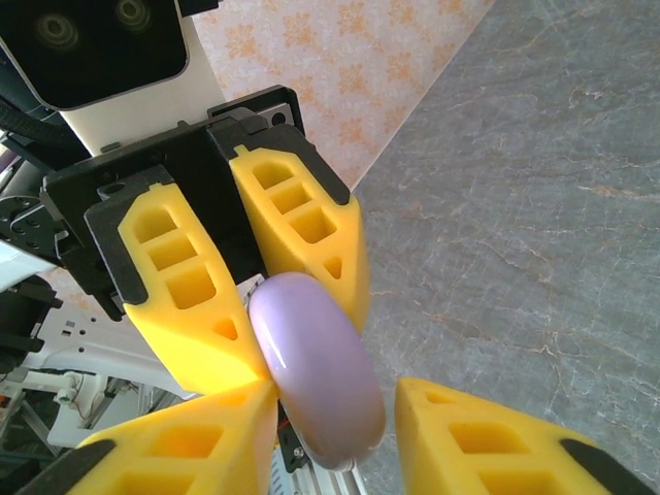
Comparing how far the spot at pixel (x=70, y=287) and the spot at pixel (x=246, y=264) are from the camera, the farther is the spot at pixel (x=70, y=287).
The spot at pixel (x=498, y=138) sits 51.8 cm from the camera.
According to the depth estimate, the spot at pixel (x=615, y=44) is 44.7 cm from the camera.
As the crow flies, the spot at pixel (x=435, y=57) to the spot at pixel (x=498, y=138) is 31.3 cm.
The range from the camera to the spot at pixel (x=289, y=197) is 11.9 cm.
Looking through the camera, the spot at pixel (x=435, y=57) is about 74.8 cm away.
